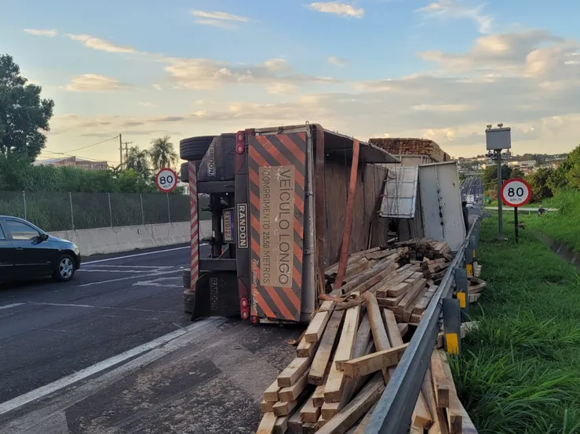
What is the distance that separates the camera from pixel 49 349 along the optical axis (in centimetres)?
610

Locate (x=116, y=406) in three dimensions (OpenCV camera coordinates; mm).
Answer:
(-1445, 1586, 4391)

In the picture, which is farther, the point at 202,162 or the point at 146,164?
the point at 146,164

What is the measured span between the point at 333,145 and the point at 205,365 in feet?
13.5

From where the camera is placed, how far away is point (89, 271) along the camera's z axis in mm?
13084

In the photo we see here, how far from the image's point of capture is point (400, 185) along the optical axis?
12957mm

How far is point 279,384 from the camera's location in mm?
3855

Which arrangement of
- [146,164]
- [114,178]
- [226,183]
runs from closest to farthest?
[226,183] < [114,178] < [146,164]

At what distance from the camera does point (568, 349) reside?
5395 mm

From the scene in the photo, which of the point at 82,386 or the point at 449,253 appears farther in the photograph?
the point at 449,253

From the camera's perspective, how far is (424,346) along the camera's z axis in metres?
3.16

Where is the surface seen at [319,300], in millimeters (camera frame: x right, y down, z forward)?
(360, 1021, 6600)

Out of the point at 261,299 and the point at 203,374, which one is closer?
the point at 203,374

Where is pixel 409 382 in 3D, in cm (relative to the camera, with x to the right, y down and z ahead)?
(54, 76, 250)

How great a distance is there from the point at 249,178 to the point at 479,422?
4.15 metres

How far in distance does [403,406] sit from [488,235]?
18406 mm

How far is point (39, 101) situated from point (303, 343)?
43992mm

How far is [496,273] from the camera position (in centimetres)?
1051

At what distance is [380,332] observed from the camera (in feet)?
15.9

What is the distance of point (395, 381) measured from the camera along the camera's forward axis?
2367 millimetres

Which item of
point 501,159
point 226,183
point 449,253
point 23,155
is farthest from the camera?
point 23,155

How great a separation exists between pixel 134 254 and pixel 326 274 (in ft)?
38.4

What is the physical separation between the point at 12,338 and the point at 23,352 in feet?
2.52
